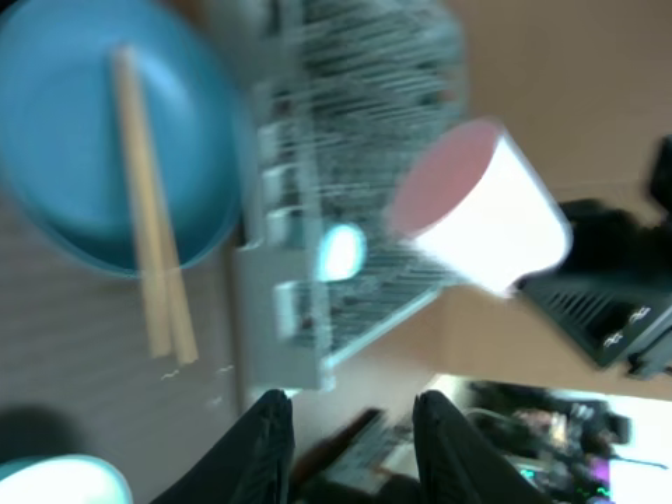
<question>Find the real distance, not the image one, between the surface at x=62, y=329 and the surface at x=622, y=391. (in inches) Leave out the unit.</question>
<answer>35.9</answer>
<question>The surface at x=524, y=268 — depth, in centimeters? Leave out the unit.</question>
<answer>23.0</answer>
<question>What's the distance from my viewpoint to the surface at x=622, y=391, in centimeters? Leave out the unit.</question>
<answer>83.0</answer>
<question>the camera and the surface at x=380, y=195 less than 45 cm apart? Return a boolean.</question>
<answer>false</answer>
